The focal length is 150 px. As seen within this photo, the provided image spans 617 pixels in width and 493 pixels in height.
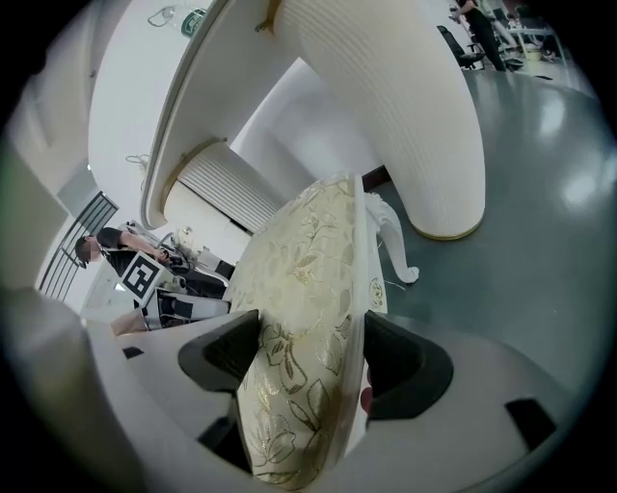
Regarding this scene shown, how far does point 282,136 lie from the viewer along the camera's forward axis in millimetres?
669

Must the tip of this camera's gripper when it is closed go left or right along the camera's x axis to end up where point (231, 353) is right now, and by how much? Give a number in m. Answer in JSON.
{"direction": "left", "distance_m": 0.030}

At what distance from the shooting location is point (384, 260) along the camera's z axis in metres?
0.51

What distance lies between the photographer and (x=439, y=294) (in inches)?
12.45

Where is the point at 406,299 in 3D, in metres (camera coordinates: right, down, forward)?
(0.298, 0.175, 0.377)

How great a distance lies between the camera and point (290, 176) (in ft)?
2.81

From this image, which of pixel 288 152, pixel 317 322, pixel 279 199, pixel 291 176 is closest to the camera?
pixel 317 322

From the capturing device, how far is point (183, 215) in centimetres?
39.0

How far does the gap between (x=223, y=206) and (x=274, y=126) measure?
541mm

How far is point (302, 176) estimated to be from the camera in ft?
2.76

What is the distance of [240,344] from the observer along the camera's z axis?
63 mm

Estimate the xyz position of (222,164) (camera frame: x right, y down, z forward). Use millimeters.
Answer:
(-295, -270, 422)

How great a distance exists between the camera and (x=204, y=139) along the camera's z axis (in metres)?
0.37

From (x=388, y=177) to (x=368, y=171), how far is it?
0.12 meters

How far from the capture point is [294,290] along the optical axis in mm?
94

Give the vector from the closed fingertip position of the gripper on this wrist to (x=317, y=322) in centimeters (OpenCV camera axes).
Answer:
(1.2, -0.9, -3.3)

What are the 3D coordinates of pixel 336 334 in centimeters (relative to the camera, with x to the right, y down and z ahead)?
(1.5, 4.7, 6.6)

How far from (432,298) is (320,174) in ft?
2.60

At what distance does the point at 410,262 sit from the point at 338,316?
49.0 cm

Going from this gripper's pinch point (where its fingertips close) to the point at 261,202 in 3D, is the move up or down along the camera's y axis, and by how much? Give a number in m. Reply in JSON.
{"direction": "up", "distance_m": 0.198}

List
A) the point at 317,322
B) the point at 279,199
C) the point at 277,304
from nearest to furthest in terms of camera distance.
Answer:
the point at 317,322
the point at 277,304
the point at 279,199

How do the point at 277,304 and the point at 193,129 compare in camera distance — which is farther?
the point at 193,129

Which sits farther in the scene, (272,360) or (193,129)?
(193,129)

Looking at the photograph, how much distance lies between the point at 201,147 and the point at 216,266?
1748mm

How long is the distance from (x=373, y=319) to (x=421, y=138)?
1.105 ft

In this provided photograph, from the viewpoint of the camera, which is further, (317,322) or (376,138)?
(376,138)

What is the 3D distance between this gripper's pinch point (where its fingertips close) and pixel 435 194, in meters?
0.40
